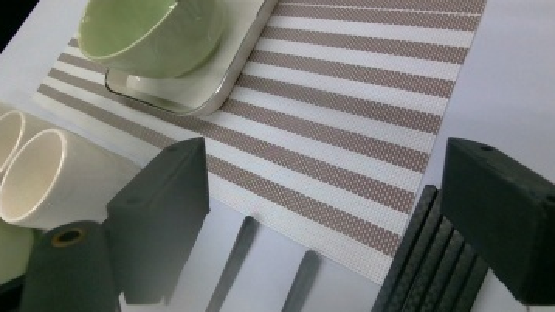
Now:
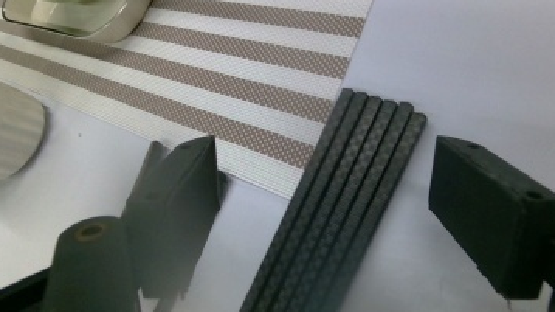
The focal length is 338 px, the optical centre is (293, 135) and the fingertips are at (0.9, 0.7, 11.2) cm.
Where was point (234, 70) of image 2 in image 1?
[319, 154]
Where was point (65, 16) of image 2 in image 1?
[158, 87]
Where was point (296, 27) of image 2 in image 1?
[375, 117]
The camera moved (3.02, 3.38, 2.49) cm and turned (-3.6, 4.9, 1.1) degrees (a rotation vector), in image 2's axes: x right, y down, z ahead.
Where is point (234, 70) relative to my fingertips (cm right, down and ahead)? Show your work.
Match in image 1: (319, 154)
Lens distortion: small
With the camera's turn undone = (319, 154) rotated by (3.6, -4.9, -1.1) degrees = (290, 132)
Parallax in y = 132 − 70 = 62 px
Pixels from centre = 132 − 135 = -3 px
Depth = (focal length × move down − pixels from centre × move ahead) ÷ parallax = (338 × 3.38 − (-3) × 2.49) ÷ 62 = (1142.44 − (-7.47)) ÷ 62 = 1149.91 ÷ 62 = 18.5 cm
Right of the camera = (x − centre x) × depth ÷ focal length = (234 − 293) × 18.5 ÷ 338 = -3.2 cm
Down from the camera = (y − centre y) × depth ÷ focal length = (70 − 135) × 18.5 ÷ 338 = -3.6 cm
From the fingertips = (right, down, depth) − fingertips = (-3.2, -3.6, 18.5) − (0.9, 0.7, 11.2) = (-4.1, -4.3, 7.3) cm
Between the fingers? no
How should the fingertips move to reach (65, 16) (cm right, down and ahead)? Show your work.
Match in image 1: (158, 87)
Lens distortion: small
With the camera's turn undone = (158, 87) rotated by (3.6, -4.9, -1.1) degrees = (120, 66)
Parallax in x = 120 − 65 = 55 px
Pixels from centre = 120 − 293 = -173 px
Depth = (focal length × move right − pixels from centre × move ahead) ÷ parallax = (338 × 3.02 − (-173) × 2.49) ÷ 55 = (1020.76 − (-430.77)) ÷ 55 = 1451.53 ÷ 55 = 26.4 cm
Right of the camera ≈ -18.0 cm
Down from the camera ≈ -9.4 cm
From the fingertips = (right, down, depth) − fingertips = (-18.0, -9.4, 26.4) − (0.9, 0.7, 11.2) = (-18.9, -10.1, 15.2) cm
Between the fingers? no
